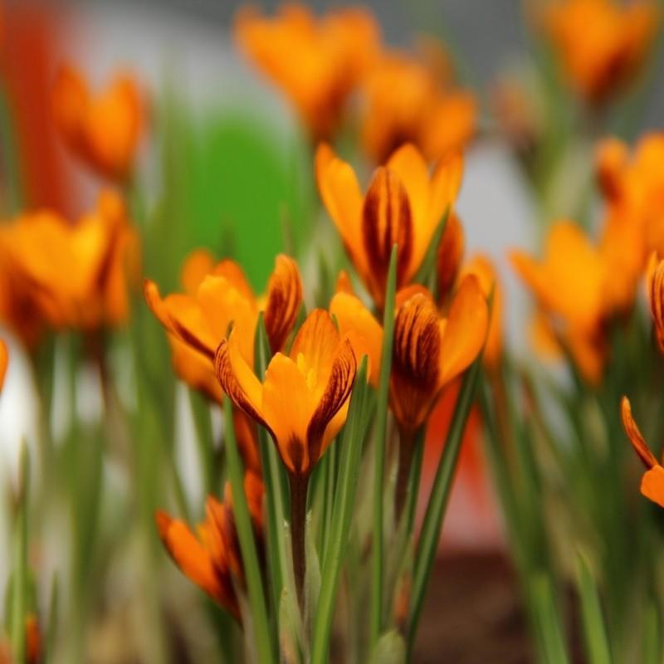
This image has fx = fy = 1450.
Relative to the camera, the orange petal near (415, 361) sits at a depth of 0.29 metres.
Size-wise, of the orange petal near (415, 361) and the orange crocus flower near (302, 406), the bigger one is the orange crocus flower.
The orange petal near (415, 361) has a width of 0.01 metres.
